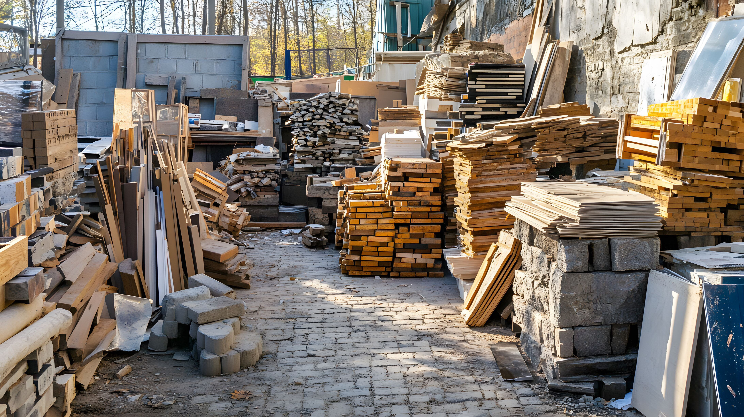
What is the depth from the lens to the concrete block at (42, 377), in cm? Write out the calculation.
Opposite edges: (53, 360), (39, 395)
Actual size across the line of sight ≈ 28.0 cm
Apparent size = √((53 − 39)² + (395 − 360)²) = 38 px
Focal length ≈ 540 px
Depth = focal length × actual size / apparent size = 540 × 28.0 / 38 = 397.9 cm
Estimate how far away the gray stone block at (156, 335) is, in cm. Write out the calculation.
Opposite edges: (160, 319), (157, 351)
Actual size across the line of sight ≈ 33.4 cm
Apparent size = √((160 − 157)² + (351 − 319)²) = 32 px
Depth = focal length × actual size / apparent size = 540 × 33.4 / 32 = 563.6 cm
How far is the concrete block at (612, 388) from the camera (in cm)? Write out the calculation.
Opposite edges: (600, 390), (625, 390)
Actual size across the line of sight ≈ 21.3 cm
Apparent size = 625 − 600 = 25 px
Depth = focal length × actual size / apparent size = 540 × 21.3 / 25 = 460.1 cm
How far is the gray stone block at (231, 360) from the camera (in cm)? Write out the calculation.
Opposite edges: (230, 349), (230, 373)
Actual size across the line of sight ≈ 22.6 cm
Apparent size = 373 − 349 = 24 px
Depth = focal length × actual size / apparent size = 540 × 22.6 / 24 = 508.5 cm
